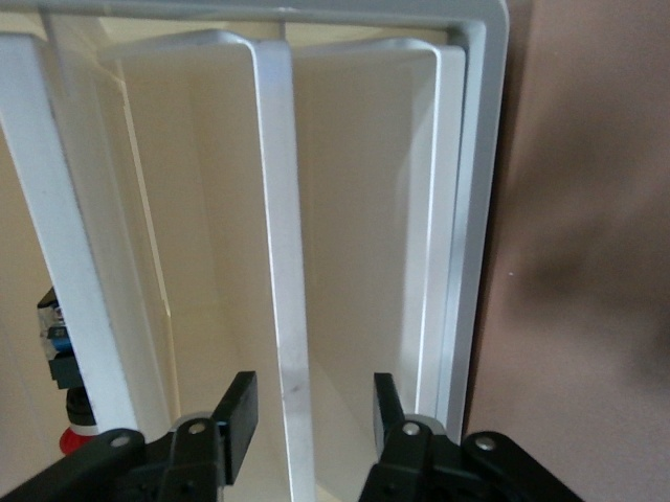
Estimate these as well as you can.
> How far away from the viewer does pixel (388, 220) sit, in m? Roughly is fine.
0.21
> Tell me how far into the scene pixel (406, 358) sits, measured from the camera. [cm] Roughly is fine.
21
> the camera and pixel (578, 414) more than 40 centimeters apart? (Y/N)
N
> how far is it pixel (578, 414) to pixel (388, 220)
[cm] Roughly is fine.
12
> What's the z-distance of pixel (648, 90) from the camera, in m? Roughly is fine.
0.12
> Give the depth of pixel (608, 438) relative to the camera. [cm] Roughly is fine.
14
